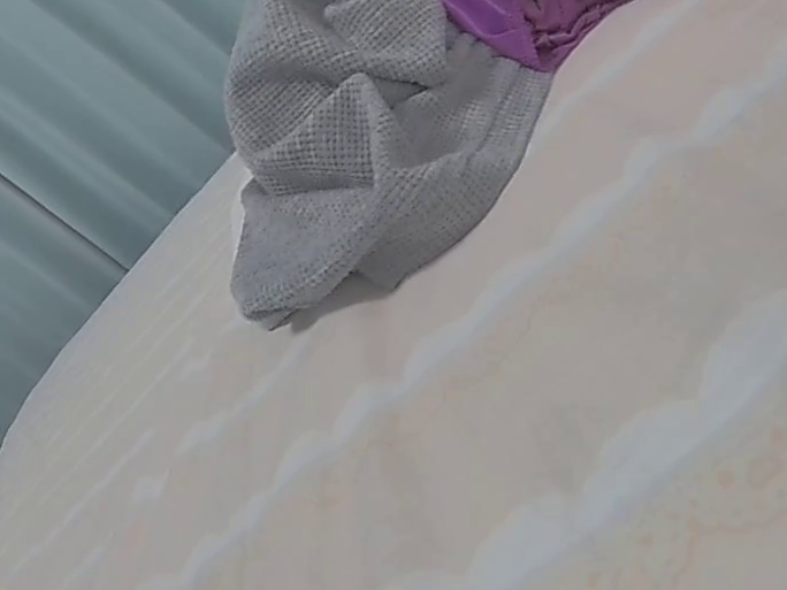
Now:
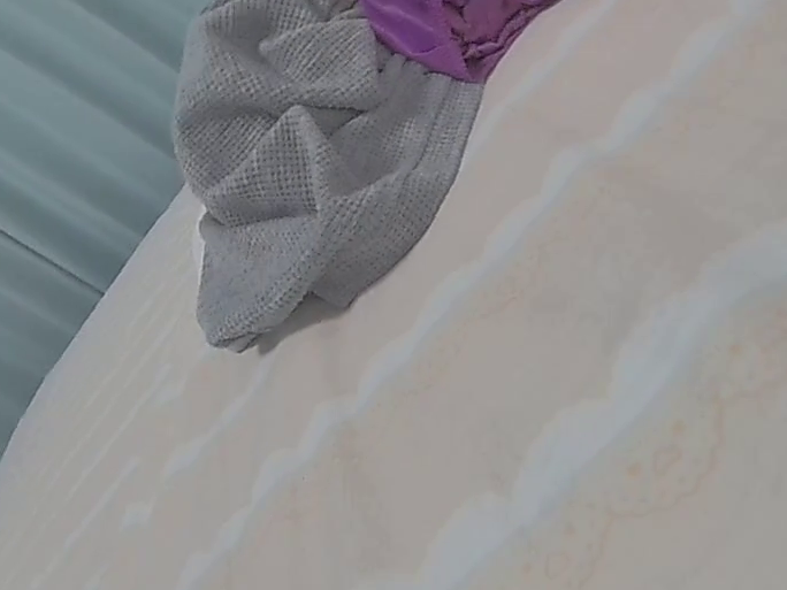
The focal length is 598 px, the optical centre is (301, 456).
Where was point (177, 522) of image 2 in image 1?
[190, 500]
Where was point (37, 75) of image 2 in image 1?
[82, 43]
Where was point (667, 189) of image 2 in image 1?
[762, 186]
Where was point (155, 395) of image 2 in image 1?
[176, 368]
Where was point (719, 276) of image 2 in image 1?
out of view
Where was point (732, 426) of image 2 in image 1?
out of view
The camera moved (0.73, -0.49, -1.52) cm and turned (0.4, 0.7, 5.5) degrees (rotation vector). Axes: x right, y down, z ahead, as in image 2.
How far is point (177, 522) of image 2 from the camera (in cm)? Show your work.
Match in image 1: (190, 500)
Lens distortion: small
With the camera's turn undone = (190, 500) rotated by (-0.4, -0.7, -5.5) degrees = (187, 515)
Shift in x = 187 - 177 = 10 px
Pixels from centre = 187 - 301 = -114 px
Depth = (focal length * move right - pixels from centre * move ahead) / shift = (598 * 0.73 - (-114) * (-1.52)) / 10 = (436.54 - 173.28) / 10 = 263.26 / 10 = 26.3 cm
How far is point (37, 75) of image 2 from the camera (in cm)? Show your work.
Match in image 1: (82, 43)
Lens distortion: too large to triangulate
Depth by eye ~ 115.7 cm
